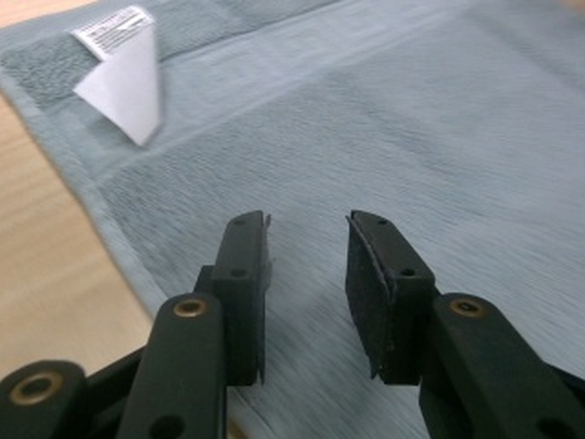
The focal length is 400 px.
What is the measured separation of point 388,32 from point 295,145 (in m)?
0.107

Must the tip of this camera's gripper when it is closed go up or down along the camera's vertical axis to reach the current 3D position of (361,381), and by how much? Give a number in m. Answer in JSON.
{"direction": "down", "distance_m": 0.031}

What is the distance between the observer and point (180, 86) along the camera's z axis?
170mm

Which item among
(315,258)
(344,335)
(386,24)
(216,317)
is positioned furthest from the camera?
(386,24)

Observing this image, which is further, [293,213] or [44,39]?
[44,39]

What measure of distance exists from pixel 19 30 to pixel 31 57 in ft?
0.069

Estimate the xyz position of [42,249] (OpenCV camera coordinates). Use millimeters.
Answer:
(-80, 10, 123)

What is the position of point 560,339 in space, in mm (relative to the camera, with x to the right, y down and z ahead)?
(83, 37, 127)

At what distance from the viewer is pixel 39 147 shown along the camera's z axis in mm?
142

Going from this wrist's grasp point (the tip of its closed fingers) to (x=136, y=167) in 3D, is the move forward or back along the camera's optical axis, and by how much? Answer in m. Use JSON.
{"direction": "forward", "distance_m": 0.023}

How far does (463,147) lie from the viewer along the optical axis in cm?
18.4

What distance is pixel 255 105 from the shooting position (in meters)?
0.174

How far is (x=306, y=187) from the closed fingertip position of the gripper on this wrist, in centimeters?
4.3

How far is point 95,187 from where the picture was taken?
12.8 cm

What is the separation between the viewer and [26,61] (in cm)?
16.3

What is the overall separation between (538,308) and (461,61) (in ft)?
0.470

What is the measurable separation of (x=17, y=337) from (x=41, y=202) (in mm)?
47

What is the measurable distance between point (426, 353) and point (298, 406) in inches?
1.35

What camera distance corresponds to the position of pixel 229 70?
7.15 inches

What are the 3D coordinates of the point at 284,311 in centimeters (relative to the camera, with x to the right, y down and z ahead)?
(-0.2, 2.5, 10.7)

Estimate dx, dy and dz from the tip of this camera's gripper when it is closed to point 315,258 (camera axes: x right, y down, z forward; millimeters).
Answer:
(4, 5, 12)

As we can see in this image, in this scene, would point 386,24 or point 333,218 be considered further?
point 386,24

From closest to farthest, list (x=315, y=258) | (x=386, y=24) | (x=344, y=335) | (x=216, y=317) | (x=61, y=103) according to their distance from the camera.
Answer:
(x=216, y=317) < (x=344, y=335) < (x=315, y=258) < (x=61, y=103) < (x=386, y=24)

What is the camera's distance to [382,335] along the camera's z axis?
76mm

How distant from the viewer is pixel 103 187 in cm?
12.7

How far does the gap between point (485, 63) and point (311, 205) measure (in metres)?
0.150
